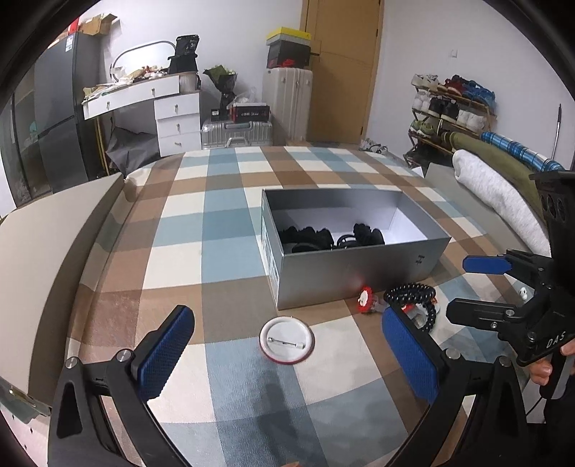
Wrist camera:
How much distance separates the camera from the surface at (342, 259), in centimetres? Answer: 15.9 cm
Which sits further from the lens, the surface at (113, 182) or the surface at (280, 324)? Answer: the surface at (113, 182)
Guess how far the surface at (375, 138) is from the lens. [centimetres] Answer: 207.8 cm
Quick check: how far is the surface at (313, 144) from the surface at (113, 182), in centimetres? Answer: 210.4 cm
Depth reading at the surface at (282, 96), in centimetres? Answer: 133.1 cm
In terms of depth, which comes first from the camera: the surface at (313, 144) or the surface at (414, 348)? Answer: the surface at (414, 348)
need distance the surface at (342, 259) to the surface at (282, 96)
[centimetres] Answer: 160.1 cm
